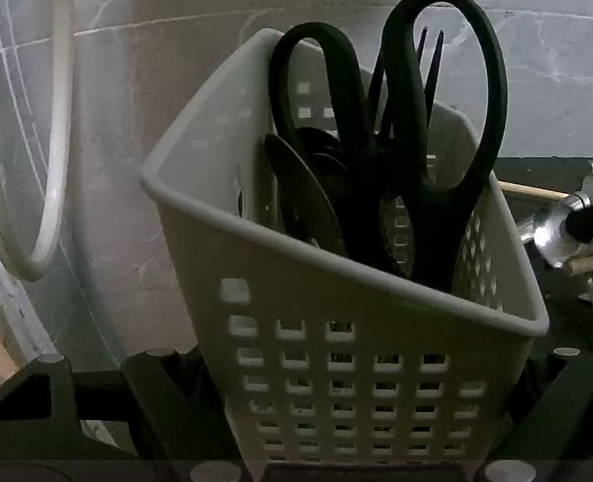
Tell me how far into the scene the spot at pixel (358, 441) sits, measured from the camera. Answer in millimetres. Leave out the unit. 113
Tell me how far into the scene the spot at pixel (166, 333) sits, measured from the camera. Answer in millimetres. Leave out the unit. 618
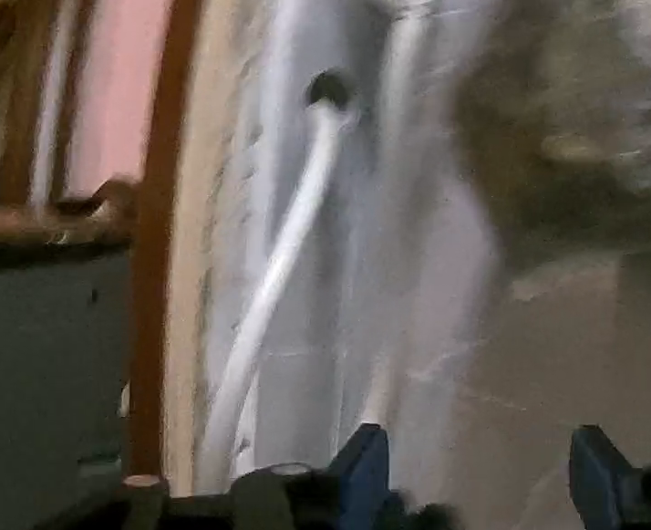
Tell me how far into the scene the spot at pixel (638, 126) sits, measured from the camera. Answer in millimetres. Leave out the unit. 252
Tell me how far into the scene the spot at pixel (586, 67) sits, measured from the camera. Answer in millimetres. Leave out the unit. 256
